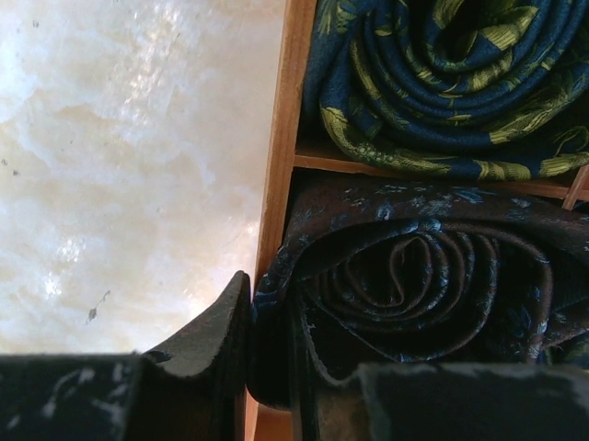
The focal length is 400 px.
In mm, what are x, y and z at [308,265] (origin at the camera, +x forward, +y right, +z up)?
(120, 4, -13)

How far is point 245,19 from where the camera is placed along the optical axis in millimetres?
135

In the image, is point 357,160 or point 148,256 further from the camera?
point 148,256

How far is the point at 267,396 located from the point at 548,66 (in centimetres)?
12.0

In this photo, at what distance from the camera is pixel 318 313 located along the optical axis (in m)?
0.10

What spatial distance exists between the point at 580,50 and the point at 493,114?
2.5cm

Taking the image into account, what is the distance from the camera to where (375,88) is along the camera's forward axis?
10.5 cm

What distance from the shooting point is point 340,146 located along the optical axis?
0.352 feet

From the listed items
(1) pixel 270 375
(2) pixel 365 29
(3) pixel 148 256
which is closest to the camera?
(2) pixel 365 29

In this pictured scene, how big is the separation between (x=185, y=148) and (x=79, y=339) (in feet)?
0.39

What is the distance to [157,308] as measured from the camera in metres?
0.19

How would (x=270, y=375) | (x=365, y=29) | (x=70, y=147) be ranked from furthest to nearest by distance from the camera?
(x=70, y=147)
(x=270, y=375)
(x=365, y=29)

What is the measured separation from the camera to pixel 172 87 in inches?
5.69

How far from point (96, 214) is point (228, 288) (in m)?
0.08

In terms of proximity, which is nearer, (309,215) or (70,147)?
(309,215)

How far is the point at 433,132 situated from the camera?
10.9 centimetres

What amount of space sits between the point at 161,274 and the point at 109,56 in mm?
94

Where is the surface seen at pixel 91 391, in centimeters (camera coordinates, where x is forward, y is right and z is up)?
(3.1, -1.6, -1.4)

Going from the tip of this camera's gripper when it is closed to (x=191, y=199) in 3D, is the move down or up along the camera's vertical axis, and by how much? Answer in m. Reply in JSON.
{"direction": "up", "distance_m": 0.030}

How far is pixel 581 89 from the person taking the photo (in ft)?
0.34

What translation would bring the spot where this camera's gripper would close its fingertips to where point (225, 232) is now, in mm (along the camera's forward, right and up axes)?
(25, -21, 16)

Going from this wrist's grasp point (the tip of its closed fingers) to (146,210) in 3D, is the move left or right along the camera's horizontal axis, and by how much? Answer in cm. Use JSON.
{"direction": "left", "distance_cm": 5.4}

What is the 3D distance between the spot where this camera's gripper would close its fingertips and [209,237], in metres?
0.04

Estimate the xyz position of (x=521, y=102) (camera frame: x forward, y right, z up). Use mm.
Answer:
(109, 61, 32)

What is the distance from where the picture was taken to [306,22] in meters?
0.09

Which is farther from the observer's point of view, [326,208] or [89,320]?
[89,320]
